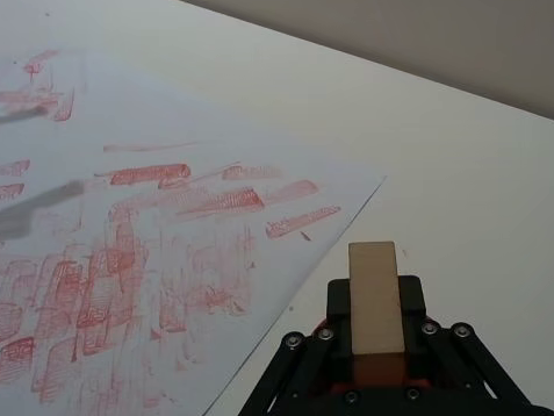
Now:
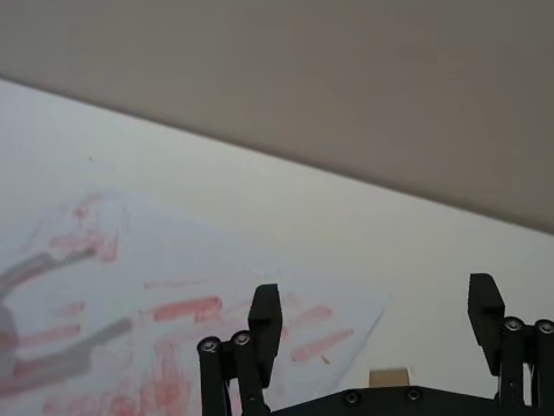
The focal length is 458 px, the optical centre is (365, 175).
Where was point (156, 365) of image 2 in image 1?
[109, 231]
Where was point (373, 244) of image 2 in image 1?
[369, 120]
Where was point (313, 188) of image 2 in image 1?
[303, 59]
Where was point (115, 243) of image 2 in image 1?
[71, 102]
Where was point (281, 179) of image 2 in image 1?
[268, 48]
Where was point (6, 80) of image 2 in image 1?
out of view
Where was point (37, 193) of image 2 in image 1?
out of view
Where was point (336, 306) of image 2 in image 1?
[322, 181]
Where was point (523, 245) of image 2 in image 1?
[539, 132]
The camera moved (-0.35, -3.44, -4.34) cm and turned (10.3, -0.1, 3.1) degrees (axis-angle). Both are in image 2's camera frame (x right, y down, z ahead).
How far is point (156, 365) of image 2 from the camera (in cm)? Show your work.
Match in image 1: (109, 231)
Lens distortion: small
Without the rotation = (109, 231) rotated by (-10.3, 0.1, -3.1) degrees = (105, 332)
Disparity in x = 105 − 156 = -51 px
Pixels from centre = 105 − 365 = -260 px
Depth = (focal length × move right − pixels from centre × move ahead) / disparity = (458 × (-0.35) − (-260) × (-4.34)) / (-51) = (-160.3 − 1128.4) / (-51) = -1288.7 / (-51) = 25.3 cm
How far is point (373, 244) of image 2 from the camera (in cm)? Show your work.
Match in image 1: (369, 120)
Lens distortion: small
Without the rotation = (369, 120) rotated by (-10.3, 0.1, -3.1) degrees = (369, 202)
Disparity in y = 202 − 244 = -42 px
Pixels from centre = 202 − 175 = 27 px
Depth = (focal length × move down − pixels from centre × move ahead) / disparity = (458 × (-3.44) − 27 × (-4.34)) / (-42) = (-1575.52 − (-117.18)) / (-42) = -1458.34 / (-42) = 34.7 cm
